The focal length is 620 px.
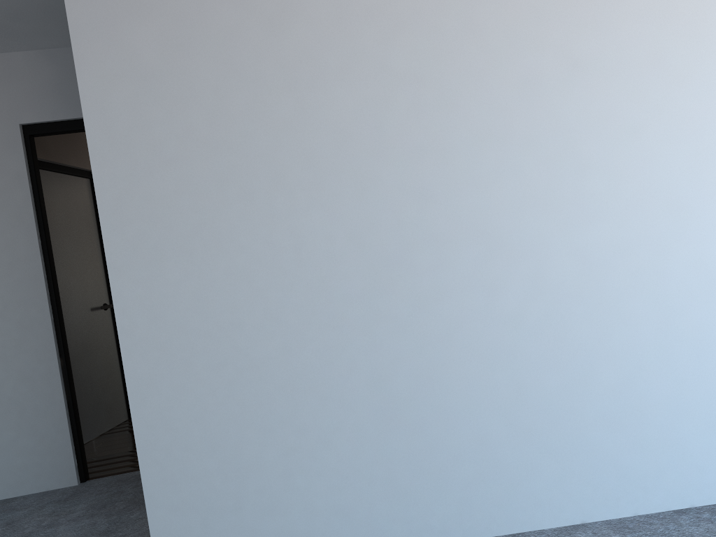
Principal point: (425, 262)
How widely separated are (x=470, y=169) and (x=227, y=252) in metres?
0.91

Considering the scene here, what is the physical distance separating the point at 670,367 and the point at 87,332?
4326 mm

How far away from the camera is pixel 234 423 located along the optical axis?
7.20 ft

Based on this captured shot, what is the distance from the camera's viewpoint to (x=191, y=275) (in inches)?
85.9

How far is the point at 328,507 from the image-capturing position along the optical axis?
7.23ft

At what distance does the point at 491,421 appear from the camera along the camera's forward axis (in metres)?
2.20

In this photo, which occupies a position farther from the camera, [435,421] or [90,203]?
[90,203]

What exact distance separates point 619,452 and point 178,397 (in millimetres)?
1586

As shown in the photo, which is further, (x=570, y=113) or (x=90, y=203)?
(x=90, y=203)

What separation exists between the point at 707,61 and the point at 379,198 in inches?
49.4

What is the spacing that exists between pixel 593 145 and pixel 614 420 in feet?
3.23

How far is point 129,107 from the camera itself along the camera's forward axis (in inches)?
85.3

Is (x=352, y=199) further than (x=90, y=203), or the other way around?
(x=90, y=203)

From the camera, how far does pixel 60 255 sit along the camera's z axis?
4551 millimetres

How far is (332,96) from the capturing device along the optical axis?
217 cm

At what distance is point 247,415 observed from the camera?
86.4 inches

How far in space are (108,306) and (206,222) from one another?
339cm

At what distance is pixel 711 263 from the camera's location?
219cm

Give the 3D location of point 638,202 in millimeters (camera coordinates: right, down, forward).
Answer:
(754, -213, 2182)

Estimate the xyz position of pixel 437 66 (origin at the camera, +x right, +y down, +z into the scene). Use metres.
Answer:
(0.04, -0.69, 2.17)

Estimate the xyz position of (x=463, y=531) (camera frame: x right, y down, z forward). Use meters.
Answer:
(0.14, 0.97, 2.21)
